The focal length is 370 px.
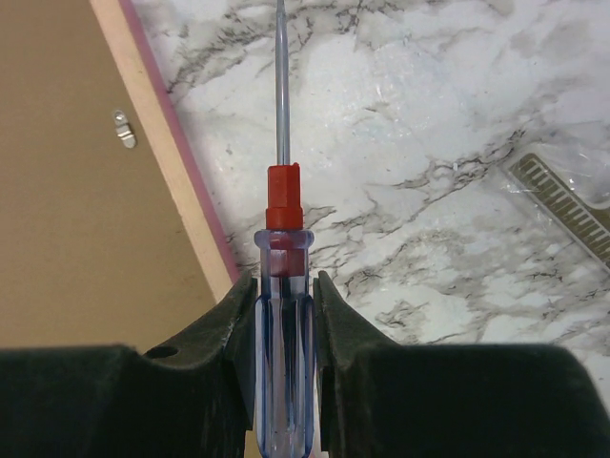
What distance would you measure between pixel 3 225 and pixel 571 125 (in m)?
0.36

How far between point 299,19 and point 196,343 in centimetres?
20.4

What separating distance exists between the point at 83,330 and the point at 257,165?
168mm

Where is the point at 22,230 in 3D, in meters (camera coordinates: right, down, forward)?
(-0.189, -0.001, 0.245)

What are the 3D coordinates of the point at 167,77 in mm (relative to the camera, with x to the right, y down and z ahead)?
(-87, -95, 229)

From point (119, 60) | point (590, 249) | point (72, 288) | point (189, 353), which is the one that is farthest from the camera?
point (72, 288)

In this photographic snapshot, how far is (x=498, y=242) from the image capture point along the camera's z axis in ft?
0.78

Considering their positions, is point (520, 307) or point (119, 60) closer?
point (119, 60)

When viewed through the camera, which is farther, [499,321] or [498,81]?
[499,321]

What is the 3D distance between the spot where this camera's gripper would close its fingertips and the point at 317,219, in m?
0.10

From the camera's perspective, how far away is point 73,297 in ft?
0.83

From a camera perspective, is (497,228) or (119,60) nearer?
(119,60)

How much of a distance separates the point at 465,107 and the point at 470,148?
0.080 ft

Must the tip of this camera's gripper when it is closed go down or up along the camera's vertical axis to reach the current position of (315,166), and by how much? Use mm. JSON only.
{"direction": "up", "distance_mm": 60}

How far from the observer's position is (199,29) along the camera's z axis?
22.2cm

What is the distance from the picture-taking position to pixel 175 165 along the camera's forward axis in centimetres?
22.0

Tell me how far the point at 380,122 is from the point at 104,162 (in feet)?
0.57

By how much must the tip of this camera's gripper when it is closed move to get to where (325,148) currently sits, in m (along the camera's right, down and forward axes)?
(0.017, -0.071, 0.083)

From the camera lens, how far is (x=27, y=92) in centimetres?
22.7

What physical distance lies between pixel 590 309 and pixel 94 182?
33.2 cm

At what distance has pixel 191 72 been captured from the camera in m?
0.23

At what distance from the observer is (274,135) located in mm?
232

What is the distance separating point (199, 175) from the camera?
0.24 meters

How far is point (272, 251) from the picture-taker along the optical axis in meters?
0.14

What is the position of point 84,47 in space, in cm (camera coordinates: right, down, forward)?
(-13.4, -11.0, 22.0)

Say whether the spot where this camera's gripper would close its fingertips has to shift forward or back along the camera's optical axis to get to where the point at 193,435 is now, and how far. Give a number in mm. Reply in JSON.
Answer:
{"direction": "back", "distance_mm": 95}

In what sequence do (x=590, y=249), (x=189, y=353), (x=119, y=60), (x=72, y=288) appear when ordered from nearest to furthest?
(x=189, y=353), (x=119, y=60), (x=590, y=249), (x=72, y=288)
